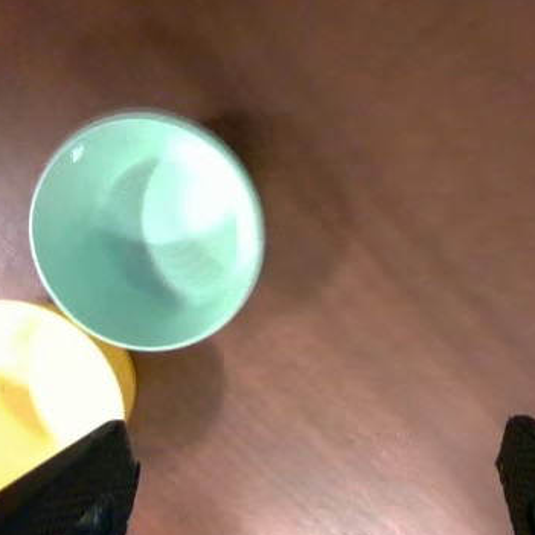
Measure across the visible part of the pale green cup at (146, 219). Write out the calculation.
Actual span ≈ 12.4 cm
Edge pixels: (146, 112), (146, 349)
Span in the image = 349 - 112 = 237 px
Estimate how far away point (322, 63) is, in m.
0.29
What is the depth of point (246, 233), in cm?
30.2
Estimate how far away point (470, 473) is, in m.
0.32
